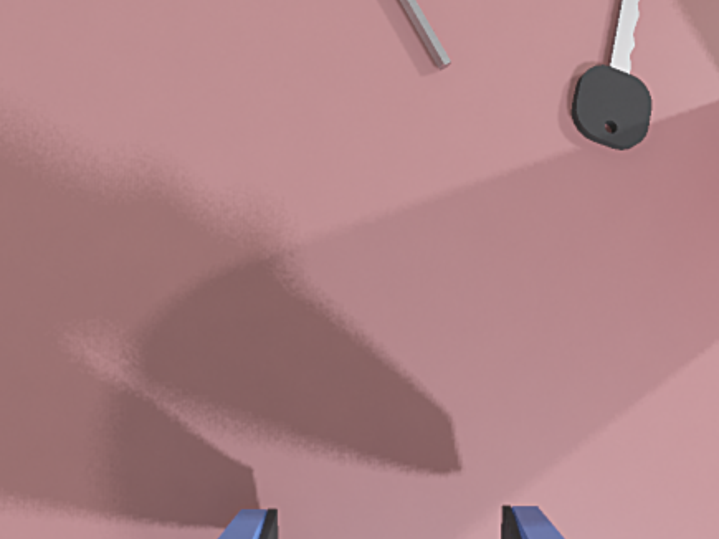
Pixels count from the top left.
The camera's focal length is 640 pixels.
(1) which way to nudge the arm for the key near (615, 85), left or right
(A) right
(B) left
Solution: A
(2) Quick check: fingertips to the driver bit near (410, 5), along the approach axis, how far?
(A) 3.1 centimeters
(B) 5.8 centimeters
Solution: B
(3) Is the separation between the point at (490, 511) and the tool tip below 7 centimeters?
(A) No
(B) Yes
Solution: B
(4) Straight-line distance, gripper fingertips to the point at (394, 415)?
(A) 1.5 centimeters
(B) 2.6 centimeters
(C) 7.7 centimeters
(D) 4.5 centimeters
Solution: B
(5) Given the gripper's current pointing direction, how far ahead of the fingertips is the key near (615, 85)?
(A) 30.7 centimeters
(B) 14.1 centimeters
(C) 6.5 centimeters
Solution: C
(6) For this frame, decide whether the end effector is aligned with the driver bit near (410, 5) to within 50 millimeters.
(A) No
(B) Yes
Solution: A
